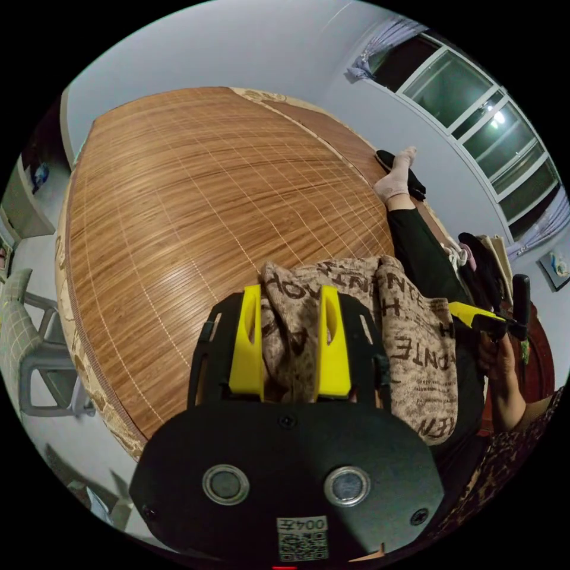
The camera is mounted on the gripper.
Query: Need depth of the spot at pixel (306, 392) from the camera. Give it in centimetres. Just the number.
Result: 14.6
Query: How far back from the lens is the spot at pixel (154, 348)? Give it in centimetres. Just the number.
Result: 15.5
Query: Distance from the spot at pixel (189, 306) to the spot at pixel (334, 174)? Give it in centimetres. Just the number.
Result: 53.9
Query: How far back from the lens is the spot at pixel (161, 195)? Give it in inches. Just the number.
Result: 8.2
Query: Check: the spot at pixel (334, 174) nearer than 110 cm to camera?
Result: Yes
